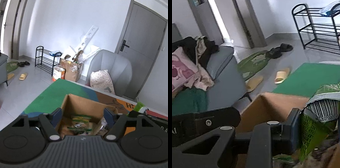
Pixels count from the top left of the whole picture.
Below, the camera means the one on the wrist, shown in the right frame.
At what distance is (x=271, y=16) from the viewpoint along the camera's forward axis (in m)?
2.945

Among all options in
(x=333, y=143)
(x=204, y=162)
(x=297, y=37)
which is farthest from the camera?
(x=297, y=37)

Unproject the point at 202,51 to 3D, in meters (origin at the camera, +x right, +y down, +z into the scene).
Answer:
(-0.480, -0.266, 1.844)

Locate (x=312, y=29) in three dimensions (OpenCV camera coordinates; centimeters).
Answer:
(66.5, -65.4, 246.1)

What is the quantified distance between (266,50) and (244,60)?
1.104 ft

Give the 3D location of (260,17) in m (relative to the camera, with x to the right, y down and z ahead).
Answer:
(0.036, -0.938, 3.000)

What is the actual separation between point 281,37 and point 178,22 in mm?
1456

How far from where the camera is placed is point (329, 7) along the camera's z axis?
6.037ft

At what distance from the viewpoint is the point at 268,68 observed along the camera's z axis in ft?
8.091

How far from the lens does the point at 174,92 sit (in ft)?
5.522

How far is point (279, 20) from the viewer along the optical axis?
2.880 m

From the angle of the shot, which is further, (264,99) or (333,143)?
(264,99)

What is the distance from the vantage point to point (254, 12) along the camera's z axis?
293.4 centimetres

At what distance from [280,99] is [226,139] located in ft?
0.769

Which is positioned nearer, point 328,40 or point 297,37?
point 328,40

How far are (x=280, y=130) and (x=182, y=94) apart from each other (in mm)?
1676

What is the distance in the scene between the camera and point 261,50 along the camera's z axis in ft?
9.860

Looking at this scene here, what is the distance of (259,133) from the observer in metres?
0.094

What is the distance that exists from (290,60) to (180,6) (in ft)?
4.753

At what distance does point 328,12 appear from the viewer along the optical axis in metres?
1.770

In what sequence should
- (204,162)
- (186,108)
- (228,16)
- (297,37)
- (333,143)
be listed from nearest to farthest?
(204,162)
(333,143)
(186,108)
(297,37)
(228,16)

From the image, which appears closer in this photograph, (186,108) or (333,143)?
(333,143)

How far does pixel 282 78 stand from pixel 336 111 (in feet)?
6.460
